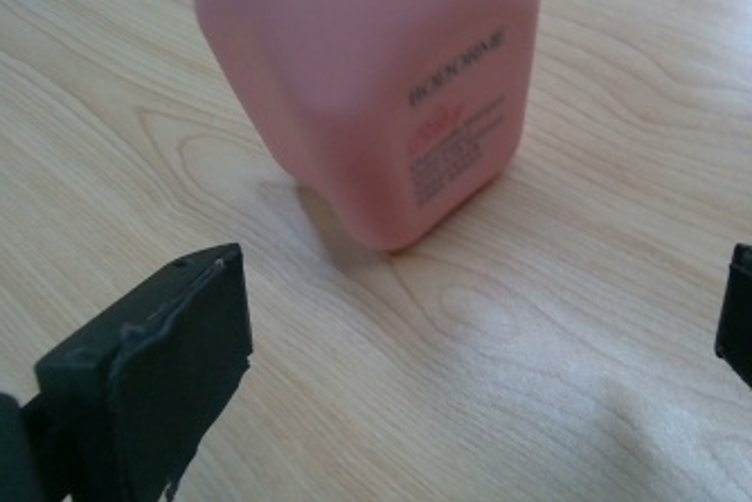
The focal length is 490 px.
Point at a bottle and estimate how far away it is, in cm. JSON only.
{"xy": [379, 86], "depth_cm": 9.9}
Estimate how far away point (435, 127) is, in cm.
11.8
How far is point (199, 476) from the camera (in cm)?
12.6
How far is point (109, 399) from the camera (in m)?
0.054
